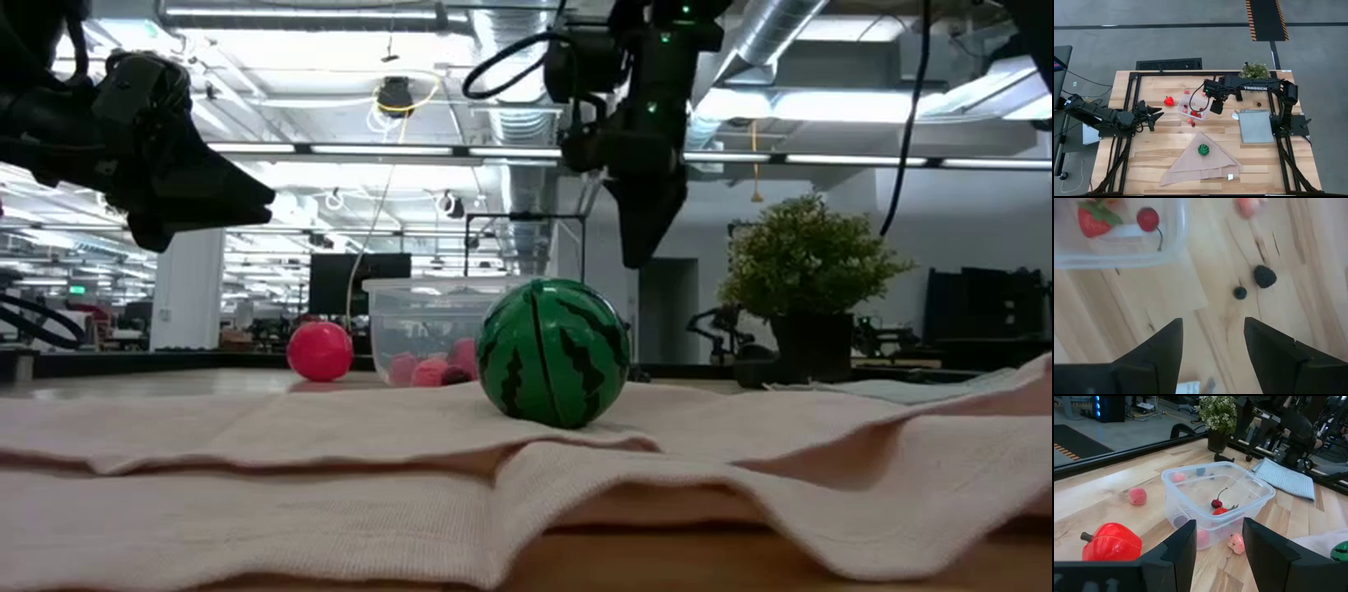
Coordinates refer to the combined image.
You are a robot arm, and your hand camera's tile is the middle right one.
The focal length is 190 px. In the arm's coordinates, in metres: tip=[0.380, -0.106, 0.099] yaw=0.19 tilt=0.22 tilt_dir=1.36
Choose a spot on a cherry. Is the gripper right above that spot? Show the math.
Cherry: at (1147, 218)
Going straight down, the gripper lands at: (1196, 293)
Gap right in the picture ~ -0.053 m
Gap up in the picture ~ 0.081 m
Picture right, in the arm's axes = (cos(yaw), sin(yaw)) = (cos(0.19), sin(0.19)) = (0.982, 0.189)
Picture up, in the arm's axes = (-sin(yaw), cos(yaw)) = (-0.189, 0.982)
Move = gap right * picture right + gap up * picture up = -0.053 * (0.982, 0.189) + 0.081 * (-0.189, 0.982) = (-0.067, 0.070) m
New position = tip + move = (0.380, -0.106) + (-0.067, 0.070) = (0.313, -0.036) m
Distance to move = sqrt((-0.067)**2 + 0.070**2) = 0.097 m
Lined up (within 0.02 m)? 0.097 >= 0.02, so no
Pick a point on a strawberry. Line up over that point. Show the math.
Strawberry: at (1093, 220)
Going straight down, the gripper lands at: (1196, 293)
Gap right in the picture ~ -0.099 m
Gap up in the picture ~ 0.074 m
Picture right, in the arm's axes = (cos(yaw), sin(yaw)) = (cos(0.19), sin(0.19)) = (0.982, 0.189)
Picture up, in the arm's axes = (-sin(yaw), cos(yaw)) = (-0.189, 0.982)
Move = gap right * picture right + gap up * picture up = -0.099 * (0.982, 0.189) + 0.074 * (-0.189, 0.982) = (-0.111, 0.054) m
New position = tip + move = (0.380, -0.106) + (-0.111, 0.054) = (0.269, -0.052) m
Distance to move = sqrt((-0.111)**2 + 0.054**2) = 0.123 m
Lined up already (within 0.02 m)? 0.123 >= 0.02, so no
